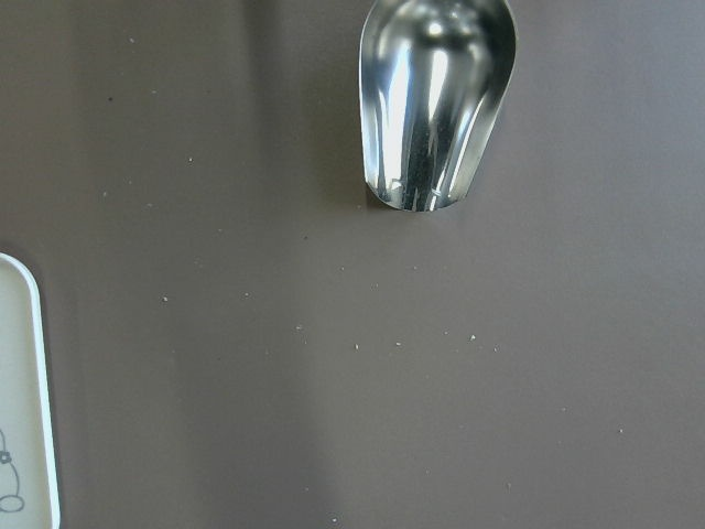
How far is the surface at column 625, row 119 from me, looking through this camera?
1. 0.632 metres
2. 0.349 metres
2

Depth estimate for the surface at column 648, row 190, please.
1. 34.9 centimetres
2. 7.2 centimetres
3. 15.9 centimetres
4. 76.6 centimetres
1

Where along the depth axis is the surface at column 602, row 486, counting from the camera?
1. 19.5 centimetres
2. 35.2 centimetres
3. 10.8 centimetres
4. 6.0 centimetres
2

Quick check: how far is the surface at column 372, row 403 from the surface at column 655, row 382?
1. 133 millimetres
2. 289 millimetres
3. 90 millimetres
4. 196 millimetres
4

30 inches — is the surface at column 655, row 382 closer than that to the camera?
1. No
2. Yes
2

